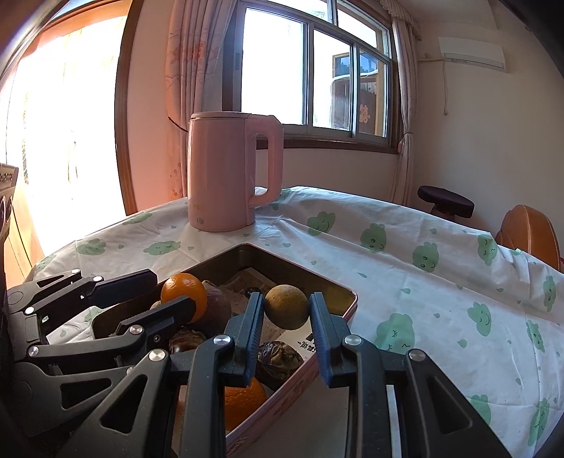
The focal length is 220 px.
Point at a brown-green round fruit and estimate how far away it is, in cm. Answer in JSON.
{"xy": [286, 307], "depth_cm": 11.3}
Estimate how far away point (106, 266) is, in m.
0.257
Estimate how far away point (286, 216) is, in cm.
40.9
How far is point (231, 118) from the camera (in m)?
0.300
